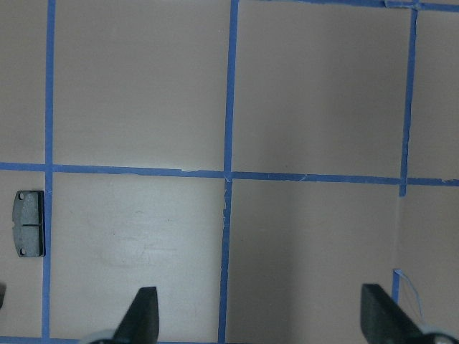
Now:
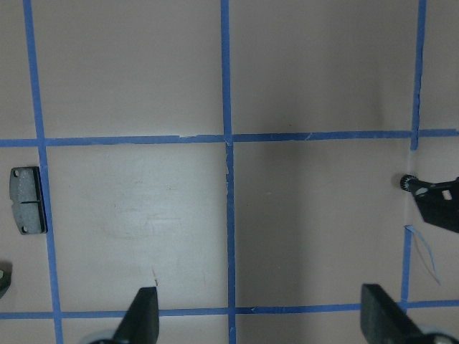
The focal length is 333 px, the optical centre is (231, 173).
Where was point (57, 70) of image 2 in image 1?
[71, 102]
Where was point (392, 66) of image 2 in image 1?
[383, 117]
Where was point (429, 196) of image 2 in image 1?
moved
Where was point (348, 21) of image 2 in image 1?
[344, 75]
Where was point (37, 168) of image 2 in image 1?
[42, 192]
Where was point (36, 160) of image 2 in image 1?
[42, 185]
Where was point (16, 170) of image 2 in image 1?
[21, 193]
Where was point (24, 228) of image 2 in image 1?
[22, 251]
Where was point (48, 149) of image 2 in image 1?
[54, 175]
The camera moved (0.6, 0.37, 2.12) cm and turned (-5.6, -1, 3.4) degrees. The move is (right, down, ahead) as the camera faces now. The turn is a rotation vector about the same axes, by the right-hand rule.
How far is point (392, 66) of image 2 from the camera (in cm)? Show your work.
Same point in image 1: (383, 117)
Lens distortion: small
Without the rotation = (383, 117) rotated by (5.6, 1, -3.4) degrees = (389, 73)
Disparity in y = 73 - 66 = 7 px, too small to triangulate
Depth by eye: about 41.8 cm
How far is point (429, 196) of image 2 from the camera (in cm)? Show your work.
Same point in image 1: it moved, so can't triangulate
Depth by eye: about 34.3 cm
